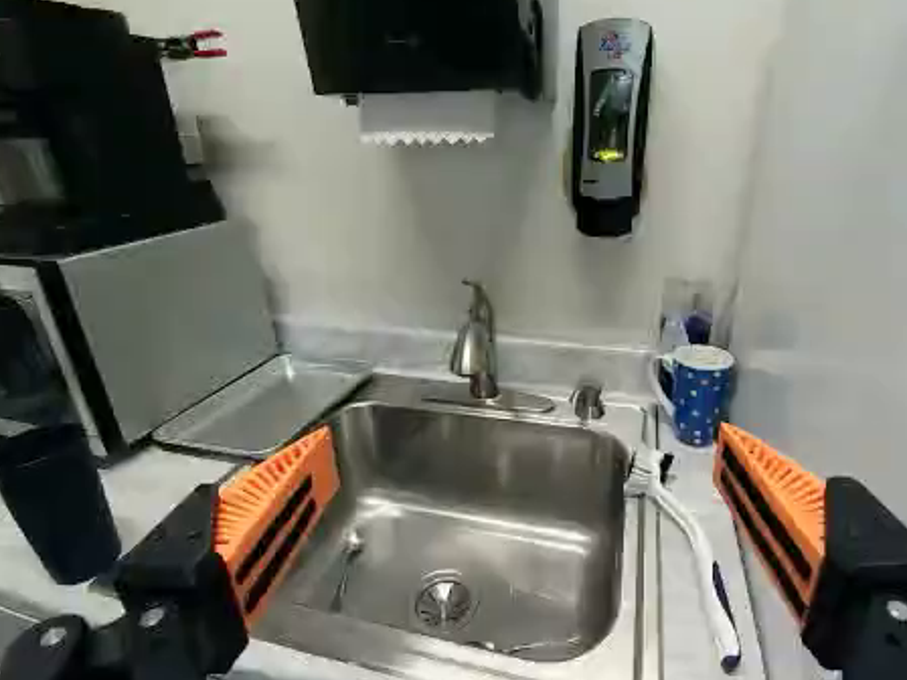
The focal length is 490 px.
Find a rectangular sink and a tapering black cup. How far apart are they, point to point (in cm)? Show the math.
Rectangular sink: at (480, 513), depth ≈ 89.9 cm
Tapering black cup: at (53, 504), depth ≈ 51.6 cm
Offset in the image plane ≈ 45.5 cm
Depth offset = 89.9 − 51.6 = 38.3 cm
Straight-line distance = √(offset in the image plane² + depth offset²) = √(45.5² + 38.3²) = 59.5 cm
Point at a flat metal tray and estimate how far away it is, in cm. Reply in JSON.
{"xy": [268, 403], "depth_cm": 90.8}
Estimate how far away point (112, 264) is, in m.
0.70
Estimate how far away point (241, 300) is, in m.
0.95
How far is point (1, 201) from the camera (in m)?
0.75
